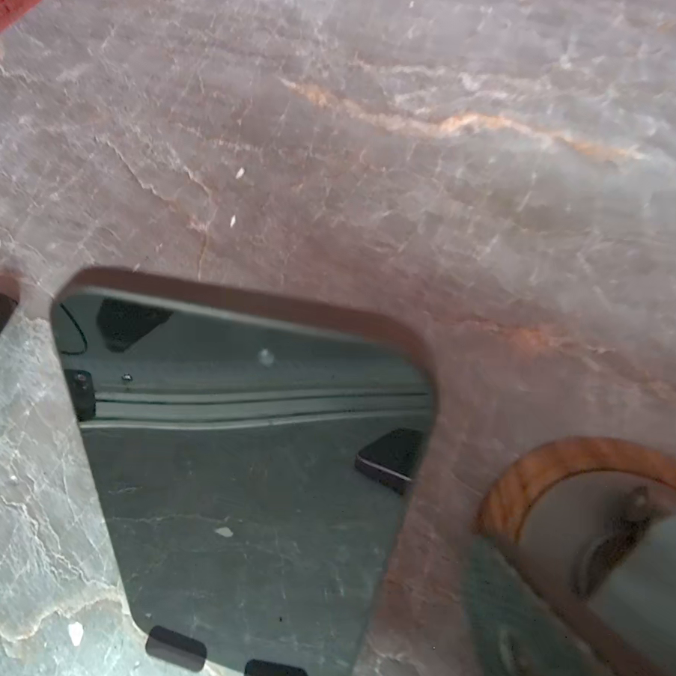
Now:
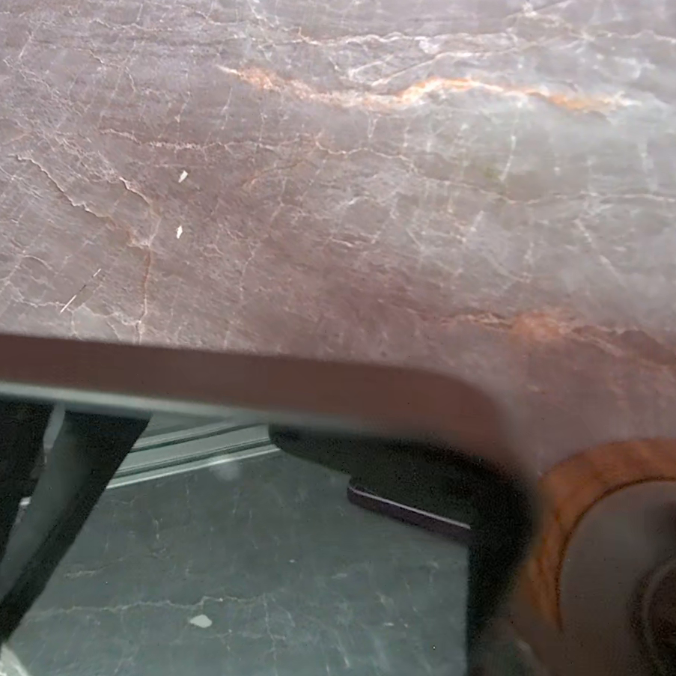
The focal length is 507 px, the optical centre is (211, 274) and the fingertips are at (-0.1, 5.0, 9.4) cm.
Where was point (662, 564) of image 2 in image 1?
[602, 534]
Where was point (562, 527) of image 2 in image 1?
[527, 496]
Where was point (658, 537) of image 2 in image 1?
[603, 515]
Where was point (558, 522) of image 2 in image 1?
[524, 492]
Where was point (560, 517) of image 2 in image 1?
[526, 489]
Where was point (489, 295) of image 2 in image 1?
[494, 307]
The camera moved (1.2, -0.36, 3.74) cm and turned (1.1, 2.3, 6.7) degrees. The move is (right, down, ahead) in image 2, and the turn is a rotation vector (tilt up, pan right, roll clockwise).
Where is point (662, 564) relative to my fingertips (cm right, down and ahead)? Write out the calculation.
In image 1: (602, 534)
Lens distortion: small
Corrected for the turn = (602, 534) rotated by (-1.1, -2.3, -6.7) degrees = (601, 493)
Shift in y = 493 - 564 = -71 px
Pixels from centre = 493 - 274 = 219 px
Depth = (focal length * move down - pixels from centre * move ahead) / shift = (507 * (-0.36) - 219 * 3.74) / (-71) = (-182.52 - 819.06) / (-71) = -1001.58 / (-71) = 14.1 cm
Right of the camera ≈ 12.6 cm
Down from the camera ≈ 7.6 cm
Offset = (right, down, depth) - fingertips = (12.6, 7.6, 14.1) - (-0.1, 5.0, 9.4) = (12.7, 2.6, 4.7) cm
Between the fingers? no
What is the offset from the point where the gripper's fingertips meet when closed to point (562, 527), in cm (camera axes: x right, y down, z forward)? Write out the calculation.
In image 1: (527, 496)
Lens distortion: small
Corrected for the turn = (527, 496) rotated by (-1.1, -2.3, -6.7) degrees = (525, 465)
Shift in y = 465 - 527 = -62 px
Pixels from centre = 465 - 274 = 191 px
Depth = (focal length * move down - pixels from centre * move ahead) / shift = (507 * (-0.36) - 191 * 3.74) / (-62) = (-182.52 - 714.34) / (-62) = -896.86 / (-62) = 14.5 cm
Right of the camera ≈ 10.1 cm
Down from the camera ≈ 6.8 cm
Offset = (right, down, depth) - fingertips = (10.1, 6.8, 14.5) - (-0.1, 5.0, 9.4) = (10.2, 1.8, 5.1) cm
Between the fingers? no
